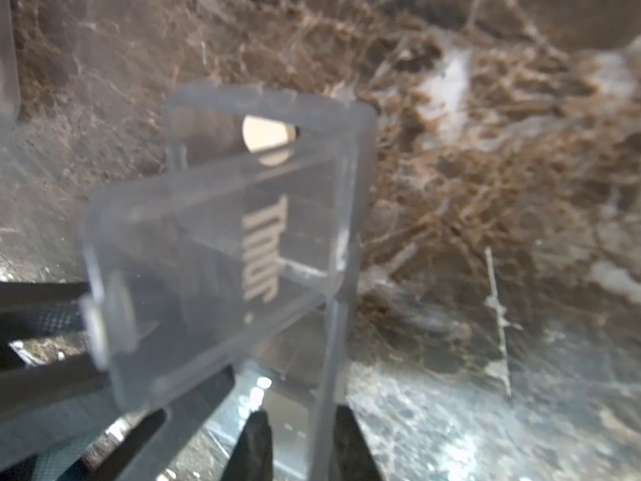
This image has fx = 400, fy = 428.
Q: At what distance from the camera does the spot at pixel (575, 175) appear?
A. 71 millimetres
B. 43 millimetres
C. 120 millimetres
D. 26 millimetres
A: A
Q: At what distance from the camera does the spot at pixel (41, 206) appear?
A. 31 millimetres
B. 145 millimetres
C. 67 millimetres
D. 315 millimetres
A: B
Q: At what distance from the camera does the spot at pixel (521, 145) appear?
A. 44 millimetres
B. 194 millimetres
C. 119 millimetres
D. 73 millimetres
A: D
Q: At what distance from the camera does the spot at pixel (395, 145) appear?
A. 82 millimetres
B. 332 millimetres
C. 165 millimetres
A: A
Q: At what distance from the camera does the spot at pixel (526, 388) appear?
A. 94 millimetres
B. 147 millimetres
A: A
